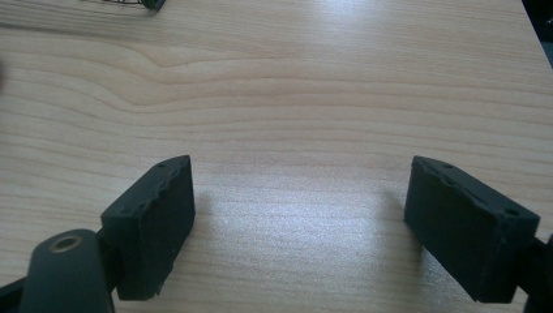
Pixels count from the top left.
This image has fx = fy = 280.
Identify whichever of the spot at <344, 167> and the spot at <56, 18> lies farther from the camera.
=> spot at <56, 18>
Identify whichever of the spot at <373, 208> and the spot at <52, 60> lies farther from the camera.
=> spot at <52, 60>
Identify whichever of the spot at <142, 76> and the spot at <80, 219> lies farther from the camera.
=> spot at <142, 76>
Please compute the straight-line distance between the spot at <344, 167> and the spot at <80, 219>. Use metres. Just the number.
=> 0.105
How far is the spot at <322, 85> from where the picture was taken? Use metres. Just the number.
=> 0.140
Next, the distance between the spot at <56, 18> and the spot at <142, 76>. Use metres. Just the number.
=> 0.072
